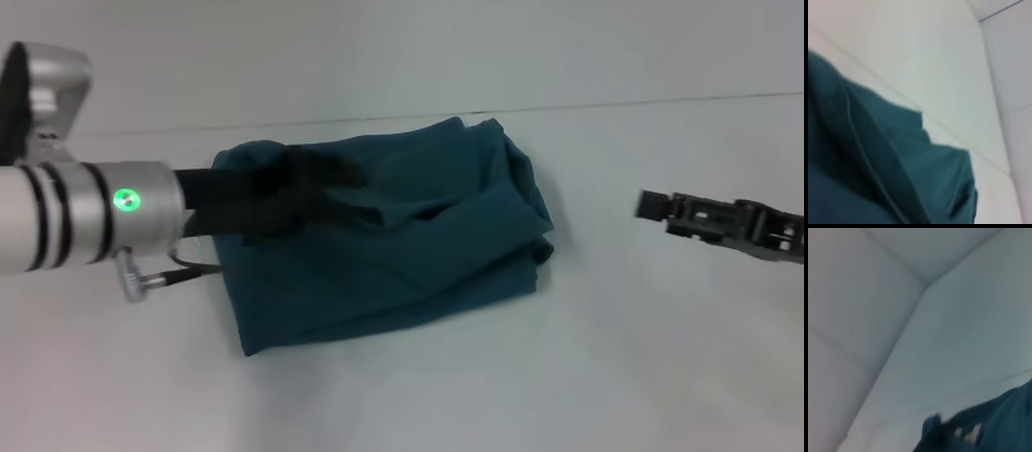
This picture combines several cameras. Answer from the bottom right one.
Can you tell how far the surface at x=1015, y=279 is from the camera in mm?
About 752 millimetres.

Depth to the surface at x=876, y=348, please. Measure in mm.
Roughly 1146 millimetres from the viewpoint.

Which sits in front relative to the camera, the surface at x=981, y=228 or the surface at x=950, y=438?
The surface at x=950, y=438 is in front.

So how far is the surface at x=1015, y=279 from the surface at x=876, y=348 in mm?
Roughly 525 millimetres.

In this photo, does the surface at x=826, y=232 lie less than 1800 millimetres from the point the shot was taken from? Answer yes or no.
Yes

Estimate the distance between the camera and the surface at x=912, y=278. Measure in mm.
Maybe 1300 millimetres.

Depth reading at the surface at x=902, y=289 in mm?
Close to 1267 millimetres.

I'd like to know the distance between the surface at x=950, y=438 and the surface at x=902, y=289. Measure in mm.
It's about 854 millimetres.

